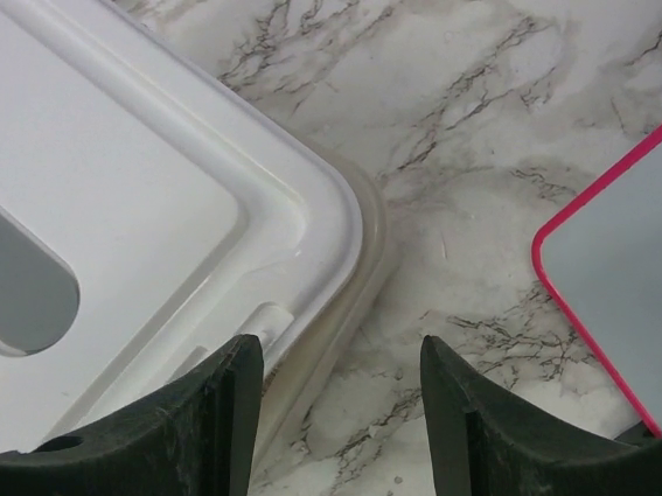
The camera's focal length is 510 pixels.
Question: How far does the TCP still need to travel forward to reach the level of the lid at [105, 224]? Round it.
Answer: 5 cm

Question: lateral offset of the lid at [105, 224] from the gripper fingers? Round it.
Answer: 8 cm left

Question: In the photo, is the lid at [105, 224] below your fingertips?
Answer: no

